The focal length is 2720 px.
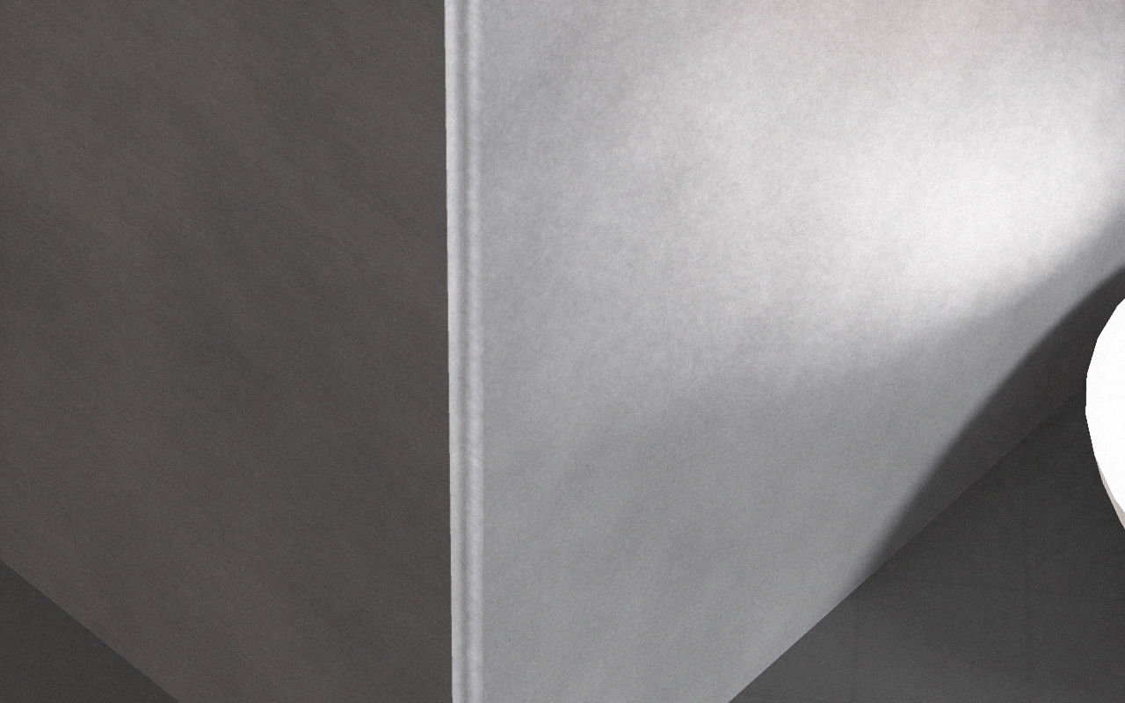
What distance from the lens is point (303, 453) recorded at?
18.07 inches

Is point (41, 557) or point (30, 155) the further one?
point (41, 557)

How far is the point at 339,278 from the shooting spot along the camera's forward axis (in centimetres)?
42.1

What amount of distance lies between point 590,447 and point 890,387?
0.342 feet

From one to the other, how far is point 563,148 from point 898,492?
191mm

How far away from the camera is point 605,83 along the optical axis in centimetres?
39.9

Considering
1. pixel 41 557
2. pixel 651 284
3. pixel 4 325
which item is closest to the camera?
pixel 651 284

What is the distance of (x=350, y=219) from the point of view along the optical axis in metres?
0.410

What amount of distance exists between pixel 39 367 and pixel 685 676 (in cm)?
13.8

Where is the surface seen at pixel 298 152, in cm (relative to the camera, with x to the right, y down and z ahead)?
(-4.0, -3.0, 41.1)

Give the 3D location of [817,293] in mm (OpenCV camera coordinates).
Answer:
(46, -11, 490)

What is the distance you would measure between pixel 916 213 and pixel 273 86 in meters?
0.148

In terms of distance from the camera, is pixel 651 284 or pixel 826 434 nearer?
pixel 651 284

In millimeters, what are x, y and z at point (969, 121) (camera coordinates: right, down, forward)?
(75, -43, 504)

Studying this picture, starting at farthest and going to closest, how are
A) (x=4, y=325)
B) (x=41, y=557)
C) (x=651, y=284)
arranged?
(x=41, y=557) > (x=4, y=325) > (x=651, y=284)

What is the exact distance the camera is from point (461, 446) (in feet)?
1.403

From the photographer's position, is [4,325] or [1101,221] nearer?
[4,325]

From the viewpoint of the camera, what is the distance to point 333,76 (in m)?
0.394

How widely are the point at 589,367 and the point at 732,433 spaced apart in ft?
0.199

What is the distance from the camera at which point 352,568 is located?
1.536 ft

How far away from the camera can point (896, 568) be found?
580 millimetres

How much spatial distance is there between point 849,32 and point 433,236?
92 mm

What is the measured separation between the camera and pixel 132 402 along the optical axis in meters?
0.494
